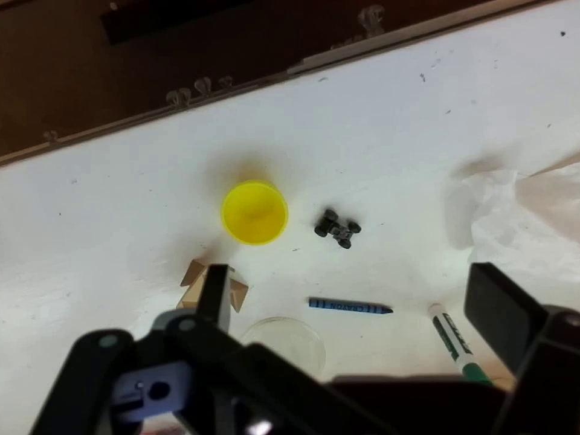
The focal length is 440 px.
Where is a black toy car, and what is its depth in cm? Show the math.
Position in the image: (339, 229)
Edge pixels: (319, 219), (351, 236)
Span in the image = √((351 - 319)² + (236 - 219)²) = 36 px
True span ≈ 3.5 cm
Depth = focal length × true span / span in the image = 440 × 3.5 / 36 = 42.8 cm
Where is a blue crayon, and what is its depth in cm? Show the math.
Position in the image: (350, 306)
Edge pixels: (308, 301), (392, 310)
Span in the image = √((392 - 308)² + (310 - 301)²) = 84 px
True span ≈ 8.7 cm
Depth = focal length × true span / span in the image = 440 × 8.7 / 84 = 45.6 cm
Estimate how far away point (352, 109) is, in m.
0.385
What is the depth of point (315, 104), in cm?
38.4
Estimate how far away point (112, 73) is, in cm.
123.8
